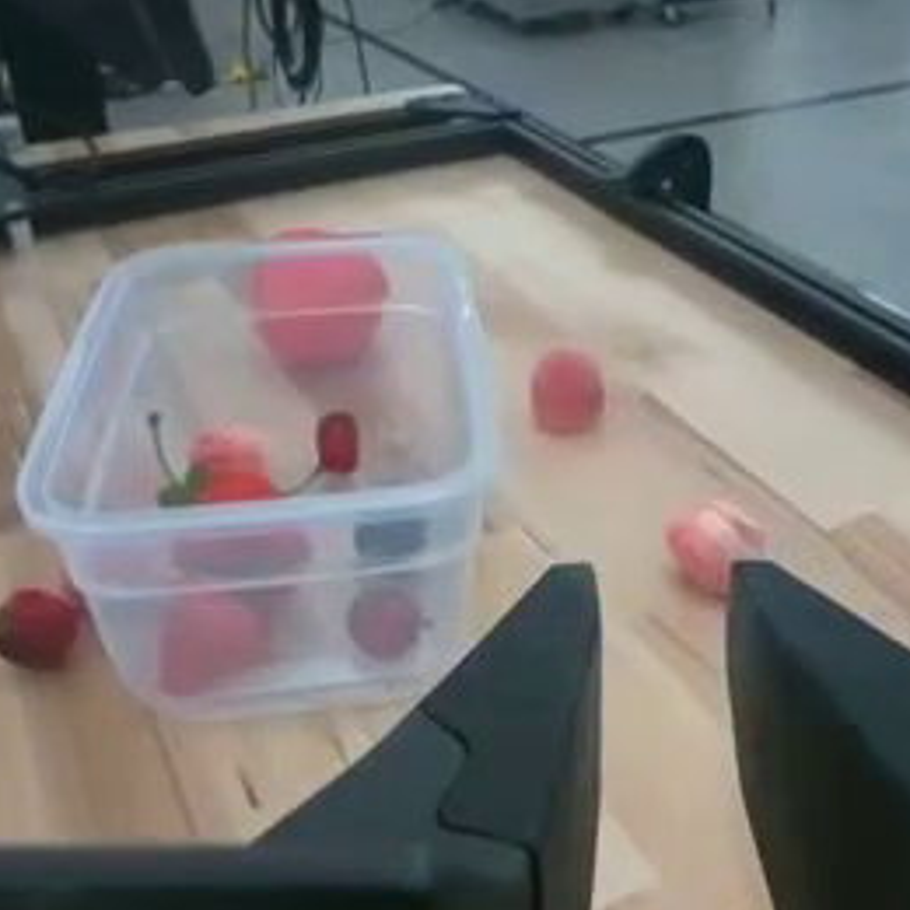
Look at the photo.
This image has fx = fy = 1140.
width across the tub: 11.9 centimetres
camera range to the tub: 27.4 centimetres
